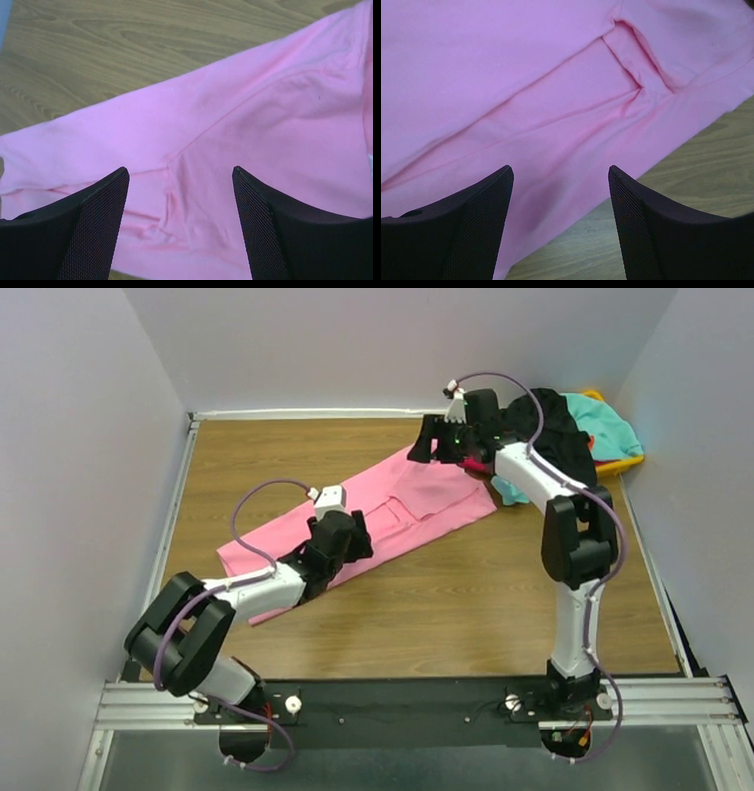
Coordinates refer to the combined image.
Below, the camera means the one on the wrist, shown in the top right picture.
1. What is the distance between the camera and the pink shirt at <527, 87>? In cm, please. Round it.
21
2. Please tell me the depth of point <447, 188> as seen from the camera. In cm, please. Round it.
18
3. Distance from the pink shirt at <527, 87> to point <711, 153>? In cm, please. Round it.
23
